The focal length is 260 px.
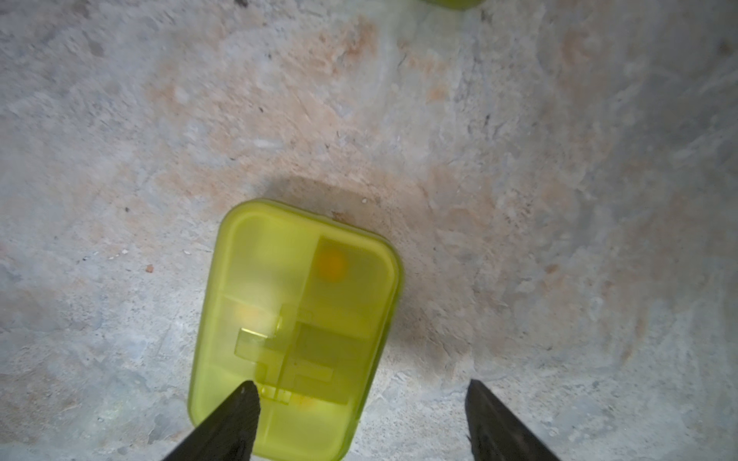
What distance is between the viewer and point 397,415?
0.129 meters

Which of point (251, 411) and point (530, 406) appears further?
point (530, 406)

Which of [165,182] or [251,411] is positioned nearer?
[251,411]

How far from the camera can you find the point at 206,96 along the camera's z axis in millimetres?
104

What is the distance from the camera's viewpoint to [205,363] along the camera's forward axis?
0.102 meters

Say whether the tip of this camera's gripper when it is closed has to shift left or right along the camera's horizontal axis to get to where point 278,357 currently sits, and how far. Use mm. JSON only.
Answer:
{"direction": "left", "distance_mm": 32}

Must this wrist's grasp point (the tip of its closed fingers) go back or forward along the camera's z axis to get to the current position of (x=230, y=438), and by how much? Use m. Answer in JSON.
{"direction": "back", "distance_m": 0.023}

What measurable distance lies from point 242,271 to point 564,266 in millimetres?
135

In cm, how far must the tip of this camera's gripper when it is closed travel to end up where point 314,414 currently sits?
2.6

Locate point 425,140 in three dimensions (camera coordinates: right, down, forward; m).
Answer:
(0.028, -0.039, 0.105)

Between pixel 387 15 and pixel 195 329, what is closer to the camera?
pixel 387 15

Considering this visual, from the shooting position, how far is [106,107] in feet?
0.345

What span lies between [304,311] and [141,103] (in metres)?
0.103

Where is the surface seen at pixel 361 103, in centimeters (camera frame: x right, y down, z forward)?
(0.1, -5.2, 10.3)

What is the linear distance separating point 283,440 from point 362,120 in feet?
0.419

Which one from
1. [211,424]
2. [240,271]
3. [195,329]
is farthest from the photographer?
[195,329]

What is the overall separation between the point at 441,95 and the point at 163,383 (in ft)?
0.582

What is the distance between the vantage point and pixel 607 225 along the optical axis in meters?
0.110

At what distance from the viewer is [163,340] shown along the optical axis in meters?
0.123

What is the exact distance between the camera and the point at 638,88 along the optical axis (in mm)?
100

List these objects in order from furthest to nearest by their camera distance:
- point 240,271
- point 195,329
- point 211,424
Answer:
point 195,329
point 240,271
point 211,424

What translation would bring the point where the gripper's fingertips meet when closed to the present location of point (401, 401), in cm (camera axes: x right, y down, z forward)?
(2.1, 2.1, 3.2)

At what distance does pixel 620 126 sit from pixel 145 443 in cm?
25.9

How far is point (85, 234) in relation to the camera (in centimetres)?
11.5

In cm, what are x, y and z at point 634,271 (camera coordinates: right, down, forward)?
(12.2, 1.1, 11.3)

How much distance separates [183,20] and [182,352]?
13.2 cm

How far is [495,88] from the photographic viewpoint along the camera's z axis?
10.1cm
